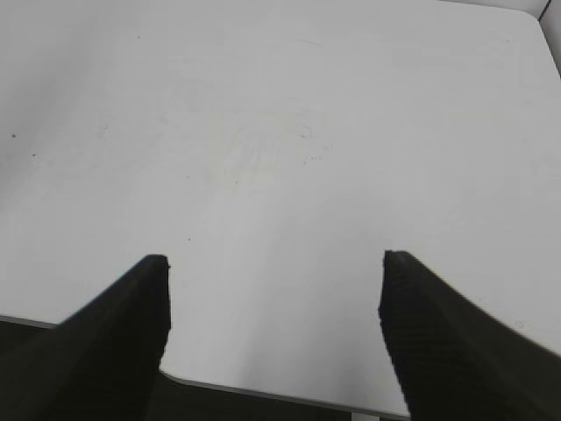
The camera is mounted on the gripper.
delta depth point column 303, row 68 vs point column 129, row 203, in cm? Tell me briefly.
Answer: by 13.4 cm
How far apart are point column 129, row 203 and point column 263, row 300 in real space, point to point, in cm? Tell me briefly.
Answer: It's about 16.0 cm.
What's the camera's distance to point column 263, row 300, in cm? Tell me briefly.
Answer: Point column 263, row 300 sits about 35.8 cm away.
How far is point column 288, row 339 away from point column 195, row 225, in cm? Tell me briefly.
Answer: Around 13.4 cm, point to point.
Say the depth of point column 195, row 225. Use cm. Tell me briefly.
Answer: It's about 39.8 cm away.
